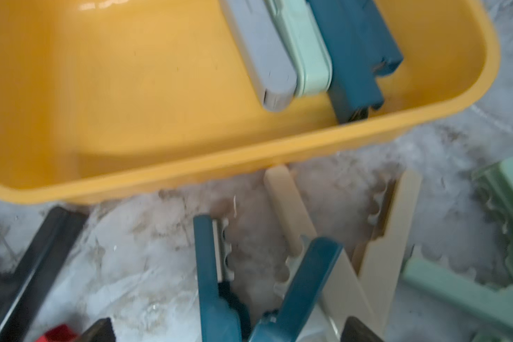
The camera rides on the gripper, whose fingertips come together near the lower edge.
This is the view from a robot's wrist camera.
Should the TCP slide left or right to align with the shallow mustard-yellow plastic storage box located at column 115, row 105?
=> Left
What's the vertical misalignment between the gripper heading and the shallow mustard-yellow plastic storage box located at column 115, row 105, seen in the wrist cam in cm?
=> 5.9 centimetres up
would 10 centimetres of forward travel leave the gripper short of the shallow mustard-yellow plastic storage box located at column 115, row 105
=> Yes
